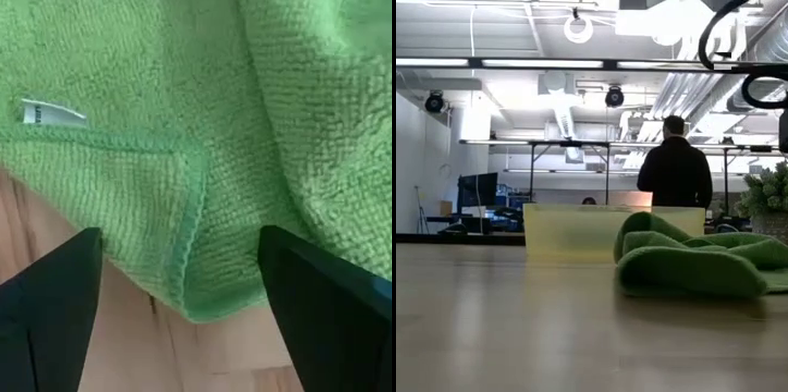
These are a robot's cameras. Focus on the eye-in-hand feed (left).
remaining stroke from fingertips to the white tag at x=49, y=112 - 2.1 centimeters.
lateral correction for the white tag at x=49, y=112 - Left.
